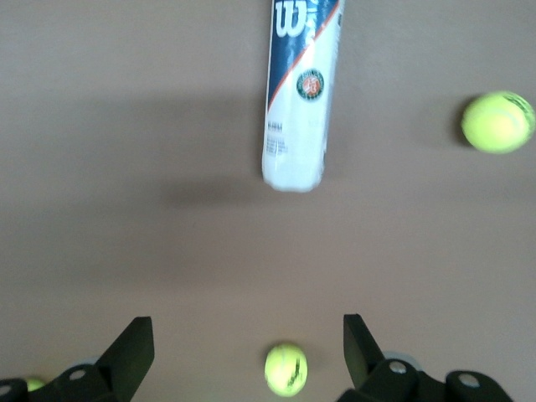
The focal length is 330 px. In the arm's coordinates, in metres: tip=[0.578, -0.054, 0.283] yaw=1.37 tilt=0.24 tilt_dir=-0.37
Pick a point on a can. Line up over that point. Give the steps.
Can: at (306, 25)
Where the gripper would land: (268, 173)
Error right in the image ≈ 0.040 m
Error up in the image ≈ 0.165 m
Image right, in the arm's axes = (cos(yaw), sin(yaw)) = (cos(1.37), sin(1.37)) = (0.199, 0.980)
Image up, in the arm's axes = (-sin(yaw), cos(yaw)) = (-0.980, 0.199)
Move = error right · image right + error up · image up = 0.040 · (0.199, 0.980) + 0.165 · (-0.980, 0.199) = (-0.154, 0.072) m
New position = tip + move = (0.578, -0.054) + (-0.154, 0.072) = (0.424, 0.018) m
Length of the move = √((-0.154)² + 0.072²) = 0.170 m
Lined up already (within 0.02 m)? 0.170 ≥ 0.02, so no
